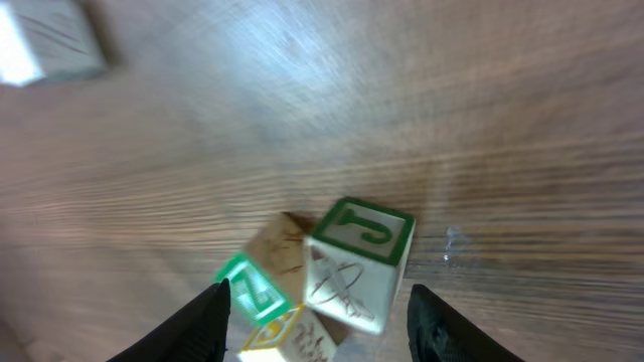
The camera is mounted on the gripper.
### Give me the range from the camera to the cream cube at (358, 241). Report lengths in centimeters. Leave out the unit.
10.7

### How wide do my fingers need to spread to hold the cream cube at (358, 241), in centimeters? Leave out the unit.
3.2

